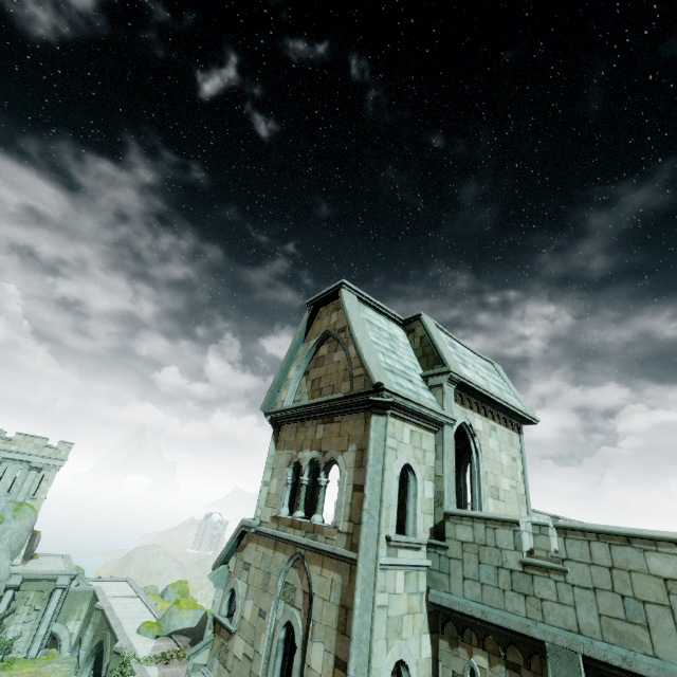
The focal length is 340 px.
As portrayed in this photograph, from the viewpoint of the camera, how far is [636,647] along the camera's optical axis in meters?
5.94

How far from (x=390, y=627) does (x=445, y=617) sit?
159cm

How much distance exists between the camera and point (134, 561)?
257 feet

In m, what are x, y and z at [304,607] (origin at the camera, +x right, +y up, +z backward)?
(-0.93, -7.28, -9.16)

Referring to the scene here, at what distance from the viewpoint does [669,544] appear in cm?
612

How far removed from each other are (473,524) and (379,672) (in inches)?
153

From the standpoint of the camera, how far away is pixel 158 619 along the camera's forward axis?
27.6 meters

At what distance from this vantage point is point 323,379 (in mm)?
12562

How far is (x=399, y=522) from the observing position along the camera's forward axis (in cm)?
1641

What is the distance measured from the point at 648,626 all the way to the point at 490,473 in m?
6.75

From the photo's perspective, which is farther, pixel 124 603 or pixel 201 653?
pixel 124 603

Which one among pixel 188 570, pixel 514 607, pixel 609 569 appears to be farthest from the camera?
pixel 188 570

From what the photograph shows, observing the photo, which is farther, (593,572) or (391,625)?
(391,625)

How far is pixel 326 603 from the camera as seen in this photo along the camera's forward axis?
336 inches

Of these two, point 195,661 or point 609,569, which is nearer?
point 609,569

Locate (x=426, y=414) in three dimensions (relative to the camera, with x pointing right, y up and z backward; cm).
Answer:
(273, -233, -1045)

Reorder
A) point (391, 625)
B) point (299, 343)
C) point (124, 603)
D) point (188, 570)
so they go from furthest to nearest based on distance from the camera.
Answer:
point (188, 570) > point (124, 603) > point (299, 343) > point (391, 625)

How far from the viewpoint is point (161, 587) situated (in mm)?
74125

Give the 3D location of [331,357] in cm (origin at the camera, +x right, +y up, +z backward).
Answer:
(-26, -70, -1271)

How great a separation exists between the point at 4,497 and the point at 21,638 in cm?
1172

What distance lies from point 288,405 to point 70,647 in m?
38.2

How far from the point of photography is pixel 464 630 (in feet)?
26.9

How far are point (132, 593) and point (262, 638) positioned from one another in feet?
111
